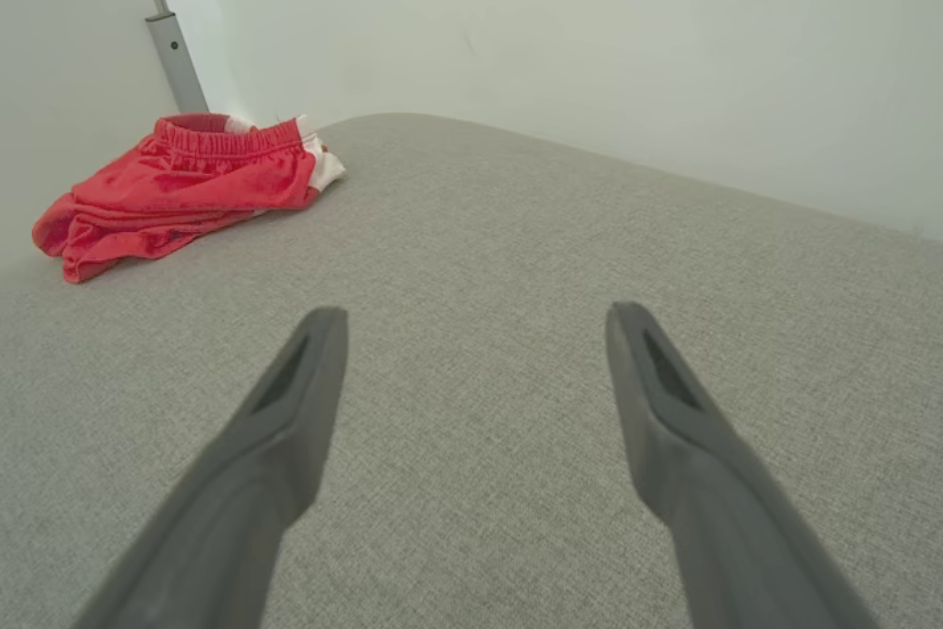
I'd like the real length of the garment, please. Around 19.6 cm, longest side.
